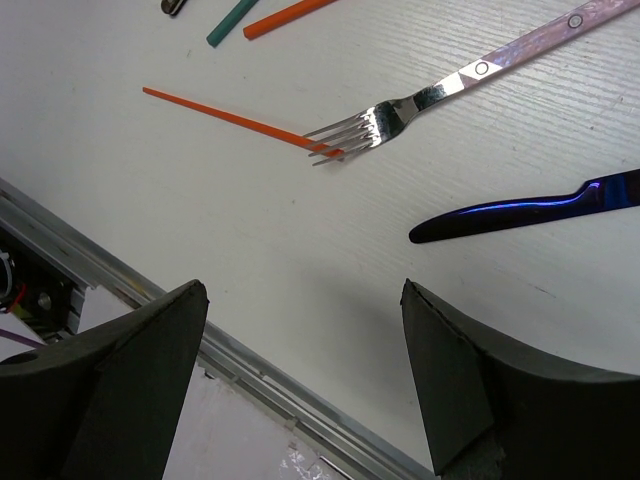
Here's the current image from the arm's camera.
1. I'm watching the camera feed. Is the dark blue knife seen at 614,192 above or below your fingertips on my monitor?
above
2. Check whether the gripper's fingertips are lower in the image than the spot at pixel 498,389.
no
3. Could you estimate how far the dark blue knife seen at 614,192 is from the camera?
205 mm
